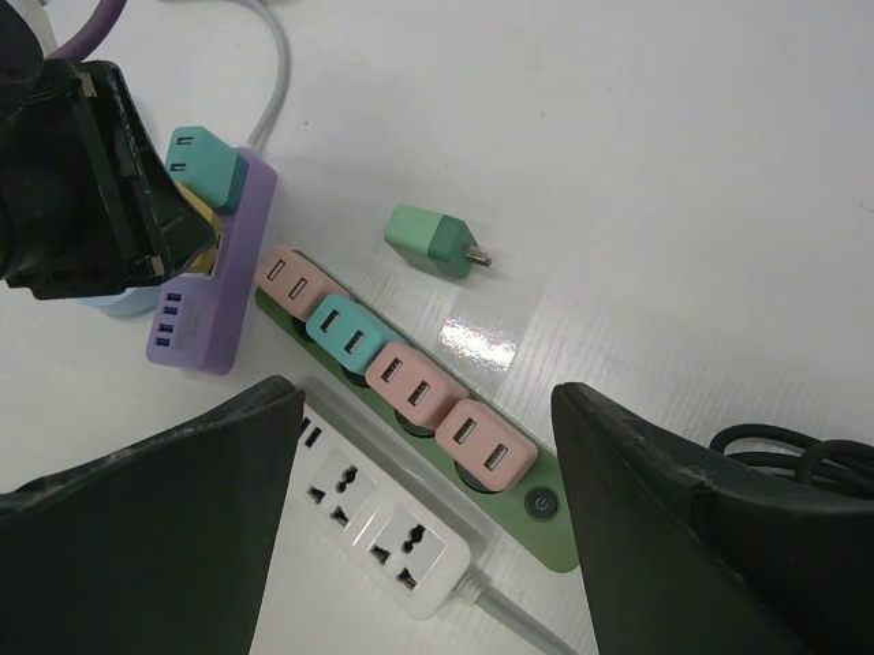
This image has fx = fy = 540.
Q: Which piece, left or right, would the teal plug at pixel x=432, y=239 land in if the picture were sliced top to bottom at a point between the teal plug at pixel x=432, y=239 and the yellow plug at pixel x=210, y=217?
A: right
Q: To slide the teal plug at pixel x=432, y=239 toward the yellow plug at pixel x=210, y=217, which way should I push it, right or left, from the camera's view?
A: left
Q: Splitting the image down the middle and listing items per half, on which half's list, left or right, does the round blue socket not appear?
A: right
